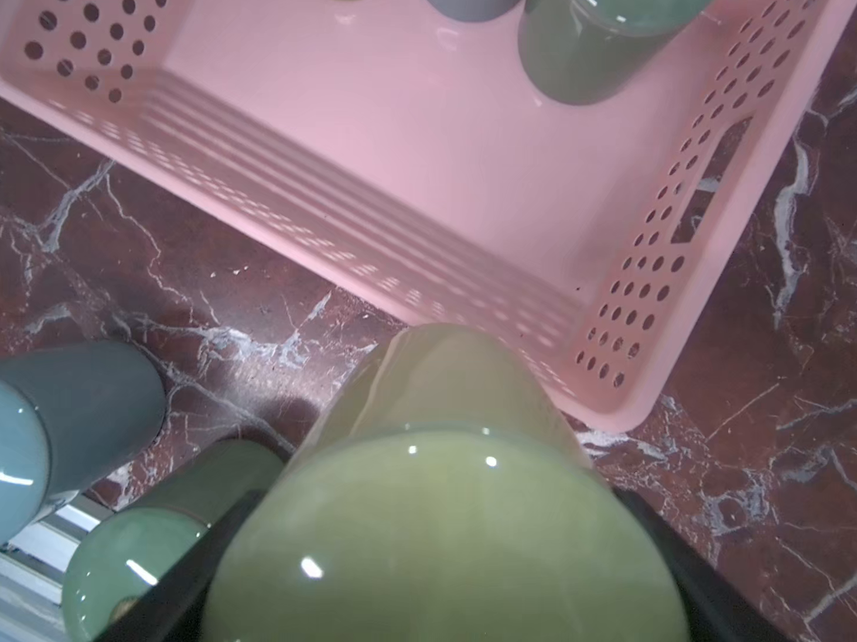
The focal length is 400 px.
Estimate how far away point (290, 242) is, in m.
0.178
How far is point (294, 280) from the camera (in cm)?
26.0
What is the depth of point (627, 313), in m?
0.214
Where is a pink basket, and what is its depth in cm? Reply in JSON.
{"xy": [359, 128], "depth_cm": 25.6}
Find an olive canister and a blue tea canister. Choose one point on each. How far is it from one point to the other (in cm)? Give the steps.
Olive canister: at (125, 555), depth ≈ 17.3 cm
Blue tea canister: at (7, 433), depth ≈ 17.5 cm
Gap in the image plane ≈ 7.3 cm
Depth gap = 17.5 - 17.3 = 0.2 cm
Straight-line distance = √(gap in the image plane² + depth gap²) = √(7.3² + 0.2²) = 7.3 cm
